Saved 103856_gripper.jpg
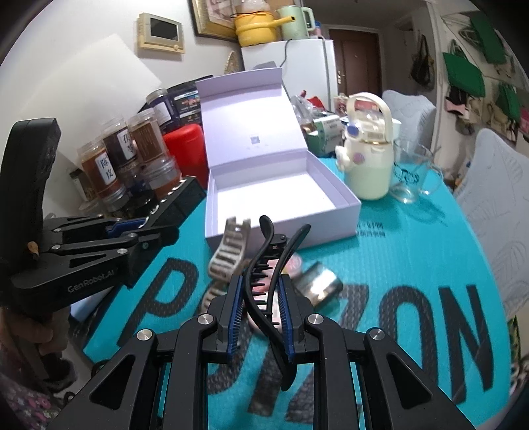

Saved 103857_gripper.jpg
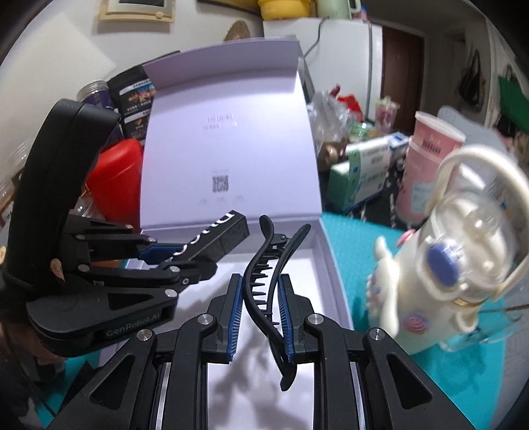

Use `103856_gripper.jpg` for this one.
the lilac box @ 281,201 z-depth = 383 millimeters
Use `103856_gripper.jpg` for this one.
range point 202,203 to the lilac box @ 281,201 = 169 millimeters
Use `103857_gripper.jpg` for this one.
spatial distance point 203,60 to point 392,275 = 331 millimeters
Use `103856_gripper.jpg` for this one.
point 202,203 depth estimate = 422 millimeters
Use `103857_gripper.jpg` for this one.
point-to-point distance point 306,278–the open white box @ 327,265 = 41 millimeters
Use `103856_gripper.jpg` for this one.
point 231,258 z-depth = 225 millimeters
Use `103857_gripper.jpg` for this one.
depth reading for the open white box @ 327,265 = 195 millimeters
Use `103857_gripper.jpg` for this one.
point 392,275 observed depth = 124 millimeters
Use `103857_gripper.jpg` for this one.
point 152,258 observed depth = 143 millimeters
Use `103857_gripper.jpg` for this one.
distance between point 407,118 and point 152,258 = 3992 millimeters
